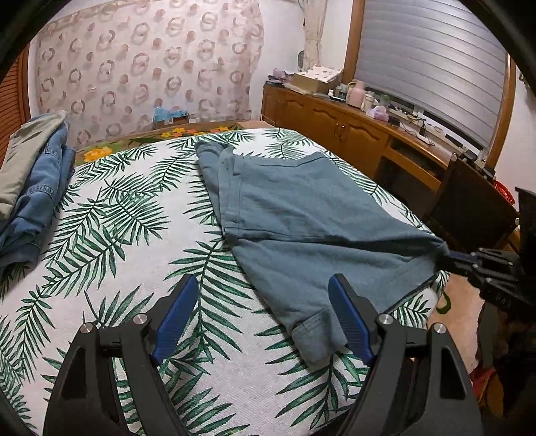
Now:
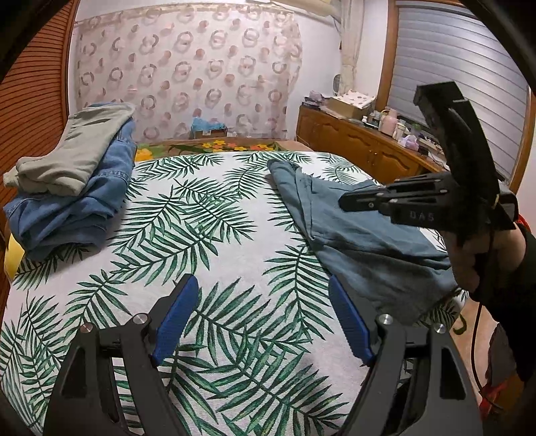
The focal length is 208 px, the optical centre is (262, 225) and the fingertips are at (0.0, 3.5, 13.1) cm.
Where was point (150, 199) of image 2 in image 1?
[79, 206]
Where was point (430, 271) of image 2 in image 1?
[392, 259]
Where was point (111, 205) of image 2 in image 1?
[37, 221]
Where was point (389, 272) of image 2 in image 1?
[331, 265]
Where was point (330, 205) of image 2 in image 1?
[255, 185]
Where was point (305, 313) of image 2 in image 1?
[206, 325]
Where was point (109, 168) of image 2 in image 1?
[35, 184]
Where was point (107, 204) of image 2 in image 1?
[33, 220]
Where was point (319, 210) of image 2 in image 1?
[237, 194]
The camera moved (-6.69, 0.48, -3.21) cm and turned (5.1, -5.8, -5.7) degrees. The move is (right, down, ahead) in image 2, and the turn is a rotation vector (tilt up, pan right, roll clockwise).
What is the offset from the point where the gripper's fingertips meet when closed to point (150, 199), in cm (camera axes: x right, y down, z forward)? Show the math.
Match in image 1: (79, 206)
Lens distortion: too large to triangulate
Estimated depth ≈ 25.2 cm
Right of the camera ≈ -15.3 cm
Down from the camera ≈ -3.5 cm
From the fingertips = (right, down, depth) - fingertips = (-15.3, -3.5, 25.2) - (0.0, 3.5, 13.1) = (-15.3, -7.0, 12.1) cm
If I closed now, would that point be between the fingertips? no
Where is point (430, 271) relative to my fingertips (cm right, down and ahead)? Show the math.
Match in image 1: (392, 259)
Lens distortion: too large to triangulate
Estimated depth ≈ 17.9 cm
Right of the camera ≈ 19.6 cm
Down from the camera ≈ 5.4 cm
From the fingertips = (right, down, depth) - fingertips = (19.6, 5.4, 17.9) - (0.0, 3.5, 13.1) = (19.6, 1.9, 4.8) cm
If I closed now, would that point be between the fingertips? no
